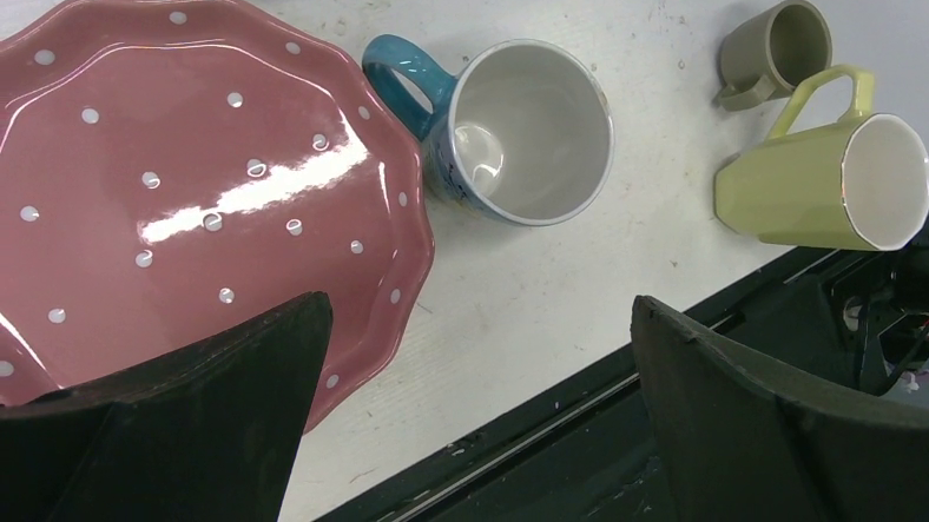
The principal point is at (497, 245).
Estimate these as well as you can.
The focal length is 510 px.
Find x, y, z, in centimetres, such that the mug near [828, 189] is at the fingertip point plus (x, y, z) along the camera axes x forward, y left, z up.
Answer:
(15.0, -20.1, 5.0)
